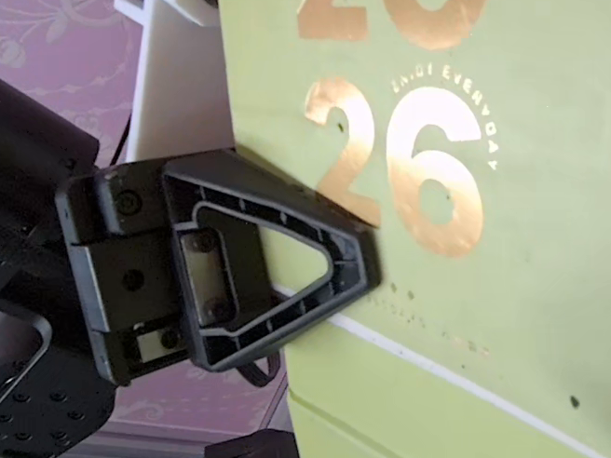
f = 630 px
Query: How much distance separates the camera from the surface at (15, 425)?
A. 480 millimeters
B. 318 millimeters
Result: B
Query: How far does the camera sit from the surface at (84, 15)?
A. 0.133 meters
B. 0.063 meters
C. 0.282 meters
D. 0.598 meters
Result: D
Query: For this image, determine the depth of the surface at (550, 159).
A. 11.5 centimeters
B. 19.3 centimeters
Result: A
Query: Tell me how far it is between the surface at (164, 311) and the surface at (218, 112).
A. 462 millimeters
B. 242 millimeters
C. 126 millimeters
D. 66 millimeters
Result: D
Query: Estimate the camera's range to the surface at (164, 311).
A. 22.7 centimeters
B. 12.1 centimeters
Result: A
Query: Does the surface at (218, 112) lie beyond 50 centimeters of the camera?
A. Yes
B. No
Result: B
